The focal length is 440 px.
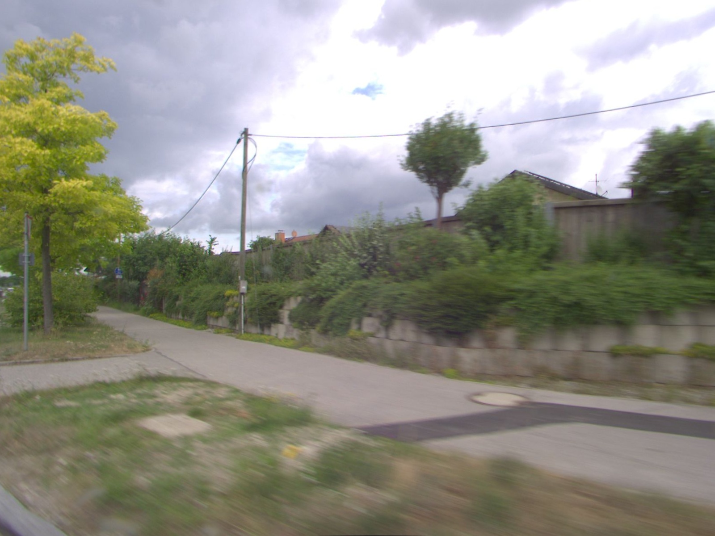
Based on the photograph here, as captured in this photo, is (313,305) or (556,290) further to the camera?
(313,305)

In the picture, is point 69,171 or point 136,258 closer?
point 69,171

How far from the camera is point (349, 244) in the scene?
12323 millimetres

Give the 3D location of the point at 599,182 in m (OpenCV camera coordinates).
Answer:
(17.77, -6.03, 31.87)

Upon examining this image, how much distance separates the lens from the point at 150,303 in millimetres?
25434

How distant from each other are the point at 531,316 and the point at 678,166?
357 centimetres

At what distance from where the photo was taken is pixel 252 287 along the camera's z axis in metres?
16.1

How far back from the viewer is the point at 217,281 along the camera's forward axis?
20317 mm

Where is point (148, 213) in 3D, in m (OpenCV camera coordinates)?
(-6.47, -1.61, 13.83)

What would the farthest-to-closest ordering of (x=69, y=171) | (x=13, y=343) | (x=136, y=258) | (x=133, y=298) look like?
(x=136, y=258) > (x=133, y=298) > (x=69, y=171) > (x=13, y=343)

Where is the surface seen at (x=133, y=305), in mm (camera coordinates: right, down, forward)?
(-14852, 2403, 29595)

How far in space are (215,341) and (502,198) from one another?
793cm

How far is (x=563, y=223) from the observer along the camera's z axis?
31.3 feet

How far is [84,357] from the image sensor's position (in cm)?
870

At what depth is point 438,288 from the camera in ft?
25.7

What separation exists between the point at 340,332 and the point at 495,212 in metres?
4.29

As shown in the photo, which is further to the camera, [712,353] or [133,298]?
[133,298]

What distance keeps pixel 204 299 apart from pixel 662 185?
16597 millimetres

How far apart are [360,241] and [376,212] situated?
1.00 metres

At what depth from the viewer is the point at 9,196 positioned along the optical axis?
9450 millimetres

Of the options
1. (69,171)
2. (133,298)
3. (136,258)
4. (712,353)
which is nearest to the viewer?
(712,353)

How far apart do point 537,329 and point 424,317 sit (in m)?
1.98

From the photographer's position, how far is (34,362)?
8.02 m
